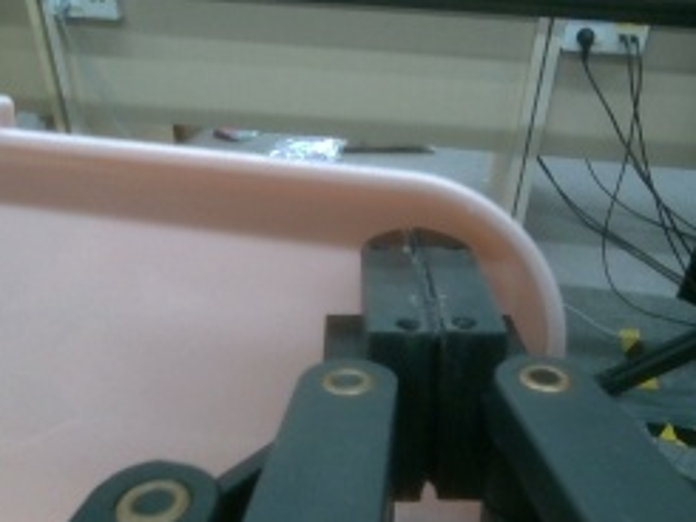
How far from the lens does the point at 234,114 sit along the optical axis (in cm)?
152.8

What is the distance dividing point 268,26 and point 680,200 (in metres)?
1.293

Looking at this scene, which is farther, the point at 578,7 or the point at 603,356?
the point at 603,356

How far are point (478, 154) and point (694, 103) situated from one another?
902mm

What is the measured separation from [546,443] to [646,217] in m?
1.955

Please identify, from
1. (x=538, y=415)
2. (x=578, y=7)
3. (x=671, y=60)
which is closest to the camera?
(x=538, y=415)

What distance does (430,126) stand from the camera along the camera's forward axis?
1477 mm

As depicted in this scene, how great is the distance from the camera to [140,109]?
5.134ft

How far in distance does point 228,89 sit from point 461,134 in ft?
1.893

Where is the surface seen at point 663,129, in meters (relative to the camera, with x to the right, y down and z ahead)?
(0.697, -0.292, 1.341)

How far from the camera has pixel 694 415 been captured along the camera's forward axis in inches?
47.42

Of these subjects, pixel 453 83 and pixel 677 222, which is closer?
pixel 453 83

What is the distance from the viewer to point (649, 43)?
1.266 m

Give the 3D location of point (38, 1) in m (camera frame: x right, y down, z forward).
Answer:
(-0.738, -0.621, 1.449)

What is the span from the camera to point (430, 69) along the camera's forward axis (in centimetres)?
140.2

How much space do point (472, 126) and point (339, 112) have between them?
0.323 meters

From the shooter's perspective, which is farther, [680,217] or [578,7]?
[680,217]

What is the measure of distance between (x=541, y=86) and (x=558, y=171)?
690 millimetres

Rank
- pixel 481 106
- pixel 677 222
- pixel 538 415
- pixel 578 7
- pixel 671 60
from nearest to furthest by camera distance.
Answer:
pixel 538 415, pixel 578 7, pixel 671 60, pixel 481 106, pixel 677 222

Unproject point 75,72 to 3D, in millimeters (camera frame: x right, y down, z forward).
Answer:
(-689, -478, 1544)

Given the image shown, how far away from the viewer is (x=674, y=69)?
127.5 centimetres

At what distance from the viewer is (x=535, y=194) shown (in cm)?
191.9

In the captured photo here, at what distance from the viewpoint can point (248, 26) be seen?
4.605 ft
